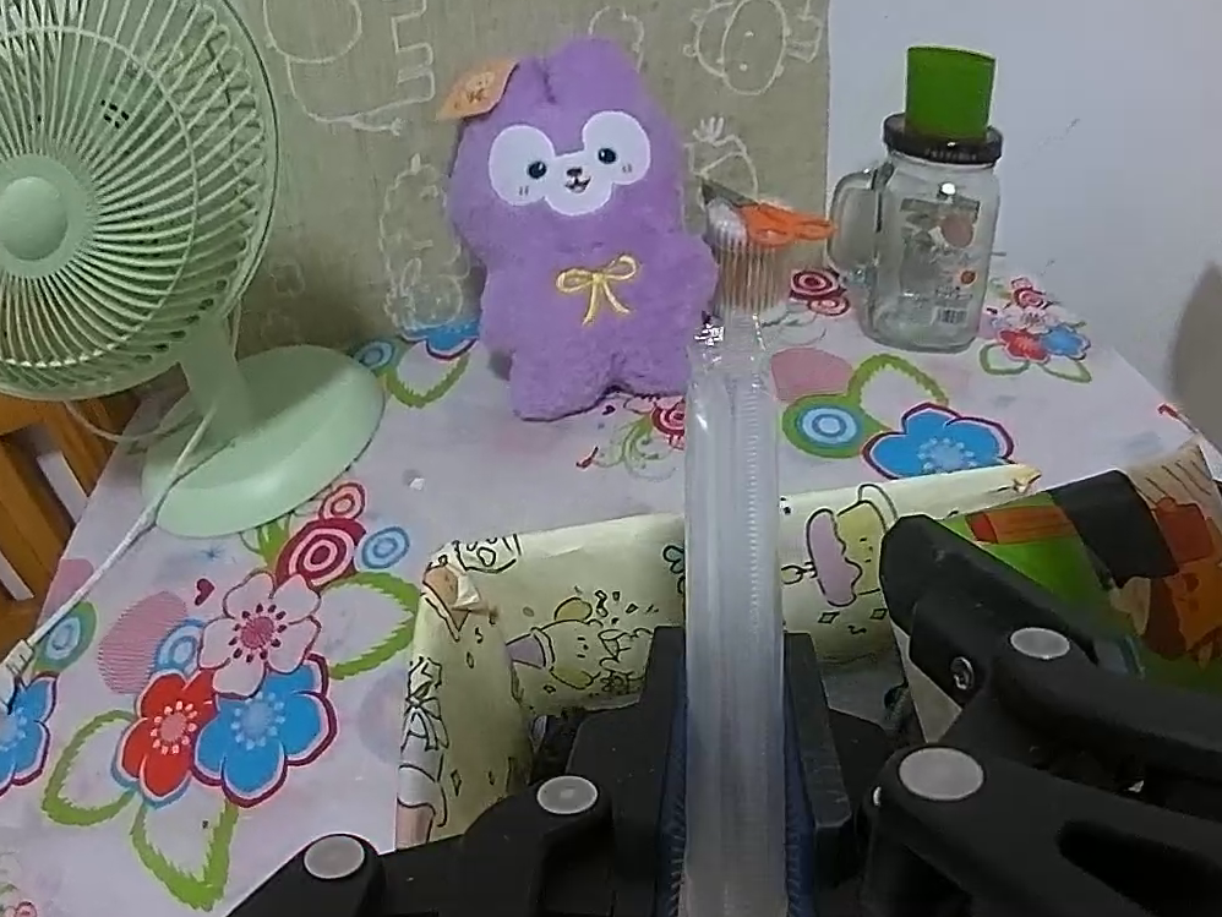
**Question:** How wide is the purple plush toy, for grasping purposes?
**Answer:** 11.8 centimetres.

